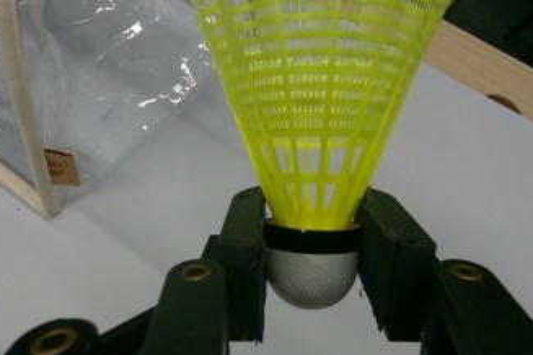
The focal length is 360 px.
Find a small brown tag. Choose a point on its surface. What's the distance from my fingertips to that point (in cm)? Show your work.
Where the fingertips would meet: at (309, 215), depth ≈ 11.2 cm
Small brown tag: at (59, 158), depth ≈ 23.6 cm
Ahead = object depth - fingertip depth = 23.6 - 11.2 = 12.4 cm
Right of the fingertips ≈ -15.8 cm
Down from the fingertips ≈ -3.1 cm
Straight-line distance = sqrt(ahead^2 + right^2 + down^2) = sqrt(12.4^2 + (-15.8)^2 + (-3.1)^2) = 20.3 cm
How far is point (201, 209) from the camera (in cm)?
27.6
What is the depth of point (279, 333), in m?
0.25
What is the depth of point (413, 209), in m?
0.29
